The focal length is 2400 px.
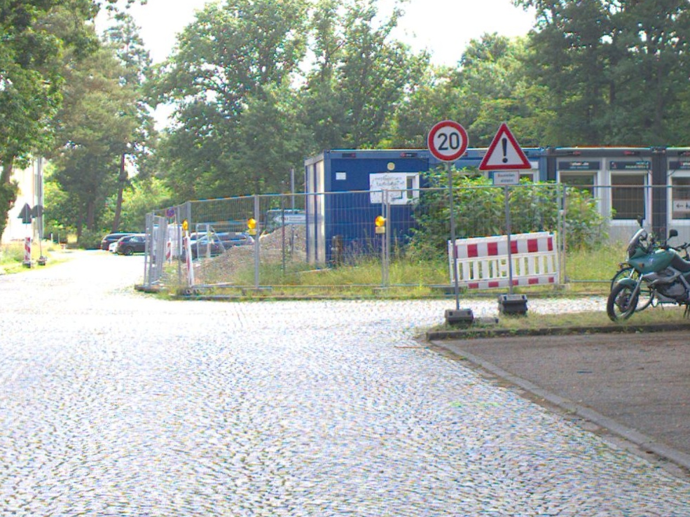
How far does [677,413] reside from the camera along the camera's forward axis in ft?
66.4

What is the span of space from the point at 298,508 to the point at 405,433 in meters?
5.36

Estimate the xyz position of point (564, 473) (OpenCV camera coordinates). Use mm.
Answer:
(1425, 1392, 15620)

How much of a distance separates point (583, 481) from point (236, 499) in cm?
259

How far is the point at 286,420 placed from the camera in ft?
63.4

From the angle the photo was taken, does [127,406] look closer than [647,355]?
Yes

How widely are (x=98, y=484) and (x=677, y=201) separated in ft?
129

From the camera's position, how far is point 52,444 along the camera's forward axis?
16.7 meters

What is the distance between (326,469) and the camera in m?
15.5

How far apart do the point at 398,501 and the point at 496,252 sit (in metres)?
31.5

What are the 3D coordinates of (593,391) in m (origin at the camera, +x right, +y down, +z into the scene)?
(2.40, 1.28, 23.23)

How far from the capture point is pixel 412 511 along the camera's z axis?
13.4 metres

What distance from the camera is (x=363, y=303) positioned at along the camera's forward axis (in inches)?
1763

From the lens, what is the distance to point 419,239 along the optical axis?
171 feet

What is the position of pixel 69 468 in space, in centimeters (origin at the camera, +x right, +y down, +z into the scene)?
(-175, 133, 1523)

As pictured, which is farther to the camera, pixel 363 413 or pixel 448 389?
pixel 448 389

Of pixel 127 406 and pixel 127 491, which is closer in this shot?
pixel 127 491

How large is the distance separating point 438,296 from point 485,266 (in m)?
1.07

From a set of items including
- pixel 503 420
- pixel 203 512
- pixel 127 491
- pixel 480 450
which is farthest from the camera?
pixel 503 420

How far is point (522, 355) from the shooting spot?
2940 centimetres

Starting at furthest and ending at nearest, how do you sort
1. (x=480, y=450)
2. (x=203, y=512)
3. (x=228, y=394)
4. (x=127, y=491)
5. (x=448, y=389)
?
1. (x=448, y=389)
2. (x=228, y=394)
3. (x=480, y=450)
4. (x=127, y=491)
5. (x=203, y=512)

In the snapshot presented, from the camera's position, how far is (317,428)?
18711 mm

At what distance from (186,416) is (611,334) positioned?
602 inches
